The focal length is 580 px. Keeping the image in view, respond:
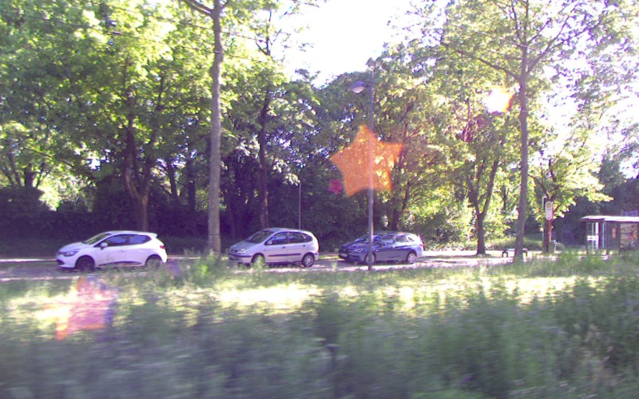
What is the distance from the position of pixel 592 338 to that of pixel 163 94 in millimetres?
24676

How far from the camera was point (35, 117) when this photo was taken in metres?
27.3

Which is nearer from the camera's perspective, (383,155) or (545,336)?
(545,336)

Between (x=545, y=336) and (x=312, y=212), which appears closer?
(x=545, y=336)

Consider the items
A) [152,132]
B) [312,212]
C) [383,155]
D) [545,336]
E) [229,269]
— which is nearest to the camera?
[545,336]

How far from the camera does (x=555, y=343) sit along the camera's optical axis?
520 centimetres

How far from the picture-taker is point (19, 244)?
89.8 feet

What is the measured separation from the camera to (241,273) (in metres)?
13.8

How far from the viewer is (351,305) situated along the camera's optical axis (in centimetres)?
549

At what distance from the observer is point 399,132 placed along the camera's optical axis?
3292 cm

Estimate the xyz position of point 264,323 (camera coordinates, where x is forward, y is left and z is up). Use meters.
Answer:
(5.23, 0.51, -1.09)

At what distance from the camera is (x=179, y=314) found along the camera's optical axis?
15.4 feet

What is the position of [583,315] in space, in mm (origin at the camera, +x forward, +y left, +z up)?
(6020, -2576, -1111)

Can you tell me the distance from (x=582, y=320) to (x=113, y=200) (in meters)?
29.0

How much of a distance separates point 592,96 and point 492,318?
31.9 metres

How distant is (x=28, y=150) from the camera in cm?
2477

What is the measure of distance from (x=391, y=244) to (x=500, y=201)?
31471 millimetres

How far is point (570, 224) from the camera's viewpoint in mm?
79397

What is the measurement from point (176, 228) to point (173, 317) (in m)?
30.8

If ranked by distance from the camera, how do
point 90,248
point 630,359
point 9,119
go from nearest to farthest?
point 630,359
point 90,248
point 9,119

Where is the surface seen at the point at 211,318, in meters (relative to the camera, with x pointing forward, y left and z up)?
(5.05, 0.97, -1.02)

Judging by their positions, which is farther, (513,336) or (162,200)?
(162,200)

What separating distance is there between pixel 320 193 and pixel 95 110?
18283 mm
